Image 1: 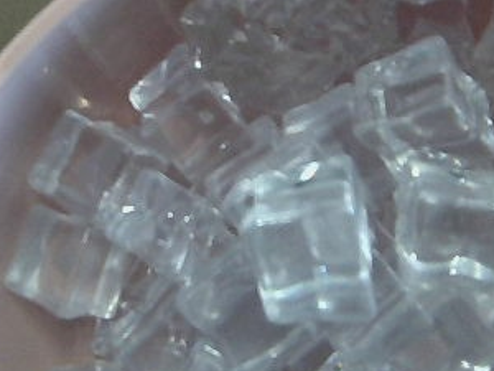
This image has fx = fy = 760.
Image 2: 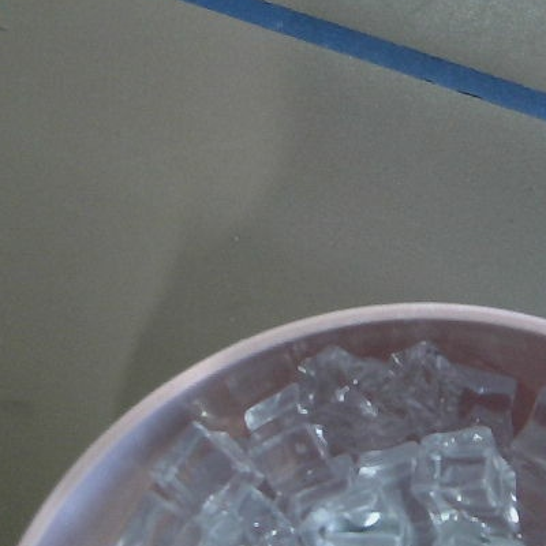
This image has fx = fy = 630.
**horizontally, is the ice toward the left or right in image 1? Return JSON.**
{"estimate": "left"}

